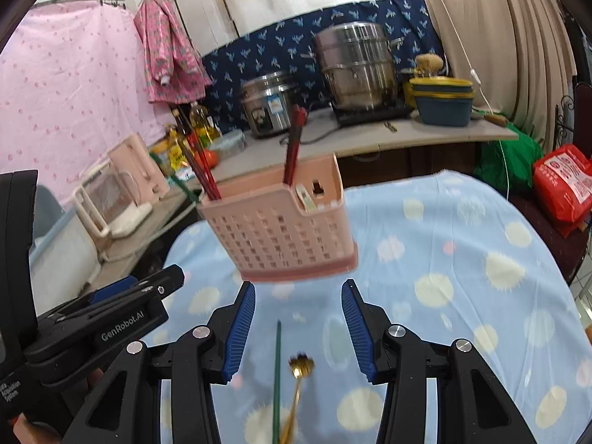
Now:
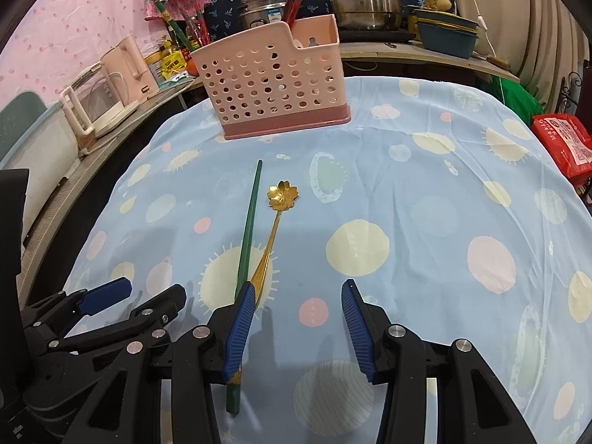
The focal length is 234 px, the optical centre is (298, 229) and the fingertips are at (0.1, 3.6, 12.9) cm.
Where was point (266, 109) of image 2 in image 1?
[278, 263]
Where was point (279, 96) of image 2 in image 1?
[289, 253]
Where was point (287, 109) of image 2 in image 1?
[298, 264]
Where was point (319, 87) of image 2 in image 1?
[326, 244]
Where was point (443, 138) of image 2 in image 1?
[444, 281]
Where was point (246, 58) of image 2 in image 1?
[254, 220]
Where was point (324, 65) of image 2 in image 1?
[330, 224]
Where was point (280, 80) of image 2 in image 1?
[289, 241]
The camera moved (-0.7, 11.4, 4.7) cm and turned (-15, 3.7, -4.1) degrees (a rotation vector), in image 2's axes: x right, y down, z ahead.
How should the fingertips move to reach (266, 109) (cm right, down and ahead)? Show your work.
In image 1: (278, 263)
Lens distortion: too large to triangulate
Estimated depth ~ 27.0 cm
Right of the camera ~ -4.1 cm
Down from the camera ~ -15.5 cm
Offset = (right, down, depth) - fingertips = (-4.1, -15.5, 27.0) - (0.1, 3.6, 12.9) = (-4.2, -19.1, 14.1) cm
Between the fingers? no
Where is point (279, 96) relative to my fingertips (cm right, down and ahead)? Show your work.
In image 1: (289, 253)
Lens distortion: too large to triangulate
Estimated depth ~ 25.4 cm
Right of the camera ~ -2.4 cm
Down from the camera ~ -16.5 cm
Offset = (right, down, depth) - fingertips = (-2.4, -16.5, 25.4) - (0.1, 3.6, 12.9) = (-2.5, -20.1, 12.5) cm
Between the fingers? no
